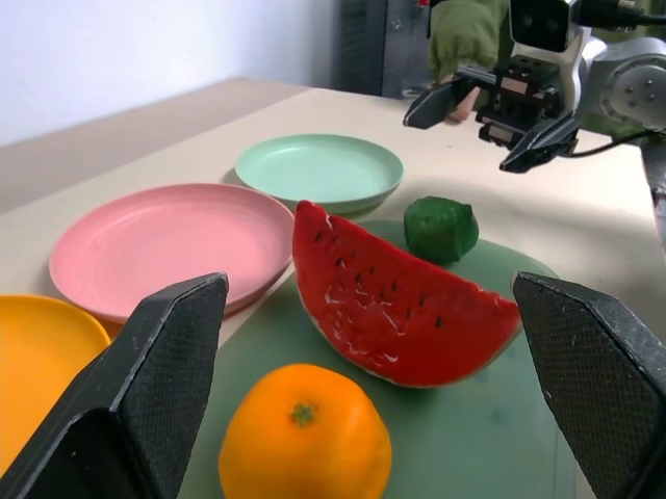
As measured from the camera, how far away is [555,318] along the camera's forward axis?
0.270ft

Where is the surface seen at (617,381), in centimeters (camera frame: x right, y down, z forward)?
(4.5, 2.0, 6.4)

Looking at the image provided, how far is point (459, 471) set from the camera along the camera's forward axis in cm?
20.5

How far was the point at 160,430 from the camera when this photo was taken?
0.213ft

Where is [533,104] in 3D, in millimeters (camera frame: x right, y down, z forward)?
(138, -102, 281)

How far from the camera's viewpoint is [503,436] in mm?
222

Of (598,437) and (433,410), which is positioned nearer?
(598,437)

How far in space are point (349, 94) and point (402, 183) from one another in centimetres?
44.1

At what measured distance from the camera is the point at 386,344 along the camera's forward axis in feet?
0.754

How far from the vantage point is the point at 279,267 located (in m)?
0.336

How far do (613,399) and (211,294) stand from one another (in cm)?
7.9

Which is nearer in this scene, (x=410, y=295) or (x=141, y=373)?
(x=141, y=373)

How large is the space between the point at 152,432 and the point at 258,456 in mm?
112

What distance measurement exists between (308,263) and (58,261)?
21.5 centimetres

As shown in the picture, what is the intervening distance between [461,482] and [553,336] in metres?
0.154

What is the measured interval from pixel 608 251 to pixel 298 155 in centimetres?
37.4

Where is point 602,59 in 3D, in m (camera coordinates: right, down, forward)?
(0.212, -0.152, 0.320)

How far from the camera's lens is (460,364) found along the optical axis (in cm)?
20.6

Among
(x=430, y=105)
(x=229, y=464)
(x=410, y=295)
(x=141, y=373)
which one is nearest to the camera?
(x=141, y=373)

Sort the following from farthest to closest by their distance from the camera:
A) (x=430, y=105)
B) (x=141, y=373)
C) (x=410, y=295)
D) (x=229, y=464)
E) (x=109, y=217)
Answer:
(x=109, y=217)
(x=430, y=105)
(x=410, y=295)
(x=229, y=464)
(x=141, y=373)

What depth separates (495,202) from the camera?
0.450 m

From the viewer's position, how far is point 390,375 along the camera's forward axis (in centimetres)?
23.2

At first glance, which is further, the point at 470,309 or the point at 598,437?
the point at 470,309
